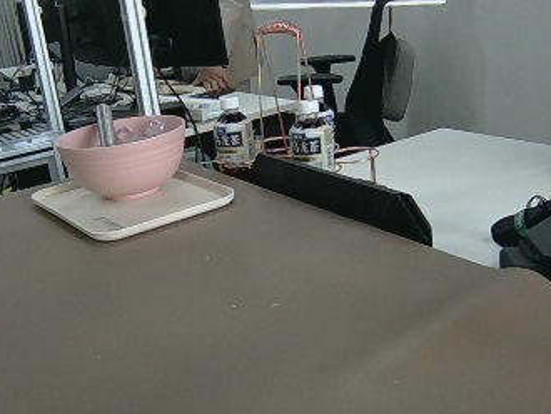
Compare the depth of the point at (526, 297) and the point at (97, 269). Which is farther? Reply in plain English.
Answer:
The point at (97, 269) is deeper.
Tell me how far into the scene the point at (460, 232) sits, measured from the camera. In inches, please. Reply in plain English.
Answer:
About 45.3 inches.
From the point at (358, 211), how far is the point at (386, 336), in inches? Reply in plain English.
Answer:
It comes to 12.3 inches.
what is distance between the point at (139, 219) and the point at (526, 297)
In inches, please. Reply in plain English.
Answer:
My estimate is 22.1 inches.
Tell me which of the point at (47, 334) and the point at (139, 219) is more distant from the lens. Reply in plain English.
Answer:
the point at (139, 219)
